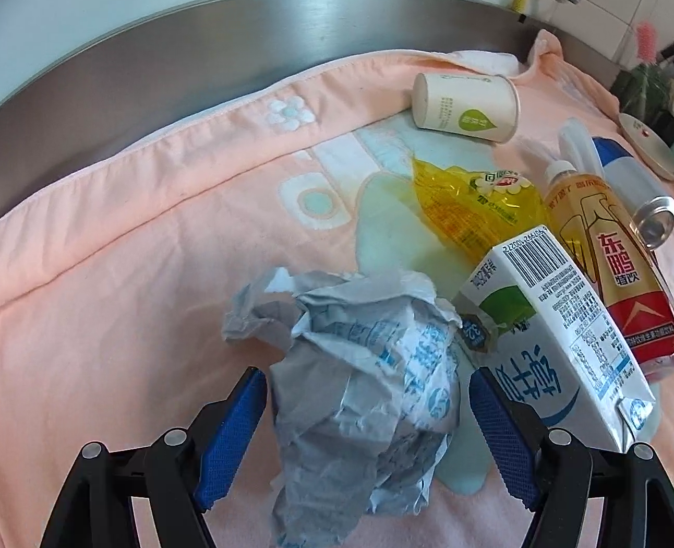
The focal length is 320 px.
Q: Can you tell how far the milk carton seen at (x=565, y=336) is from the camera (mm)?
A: 98 millimetres
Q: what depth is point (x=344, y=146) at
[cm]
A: 24.1 centimetres
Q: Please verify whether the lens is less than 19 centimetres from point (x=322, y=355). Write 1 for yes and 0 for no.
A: 1
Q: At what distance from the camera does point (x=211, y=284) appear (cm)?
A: 16.9 centimetres
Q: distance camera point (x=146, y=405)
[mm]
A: 131 millimetres
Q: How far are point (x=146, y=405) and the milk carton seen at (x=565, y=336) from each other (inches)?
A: 7.5 inches
